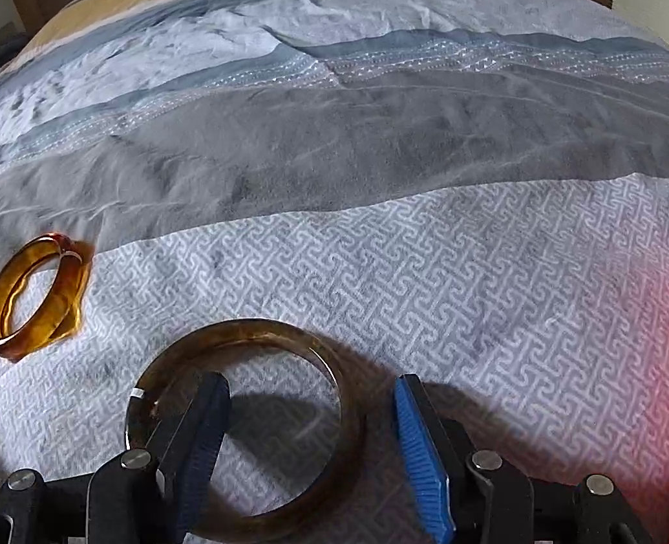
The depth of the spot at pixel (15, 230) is 206 millimetres.
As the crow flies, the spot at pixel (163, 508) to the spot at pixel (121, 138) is 281 millimetres.
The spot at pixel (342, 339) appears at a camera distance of 127 millimetres.
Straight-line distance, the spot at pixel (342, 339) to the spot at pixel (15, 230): 238 millimetres.
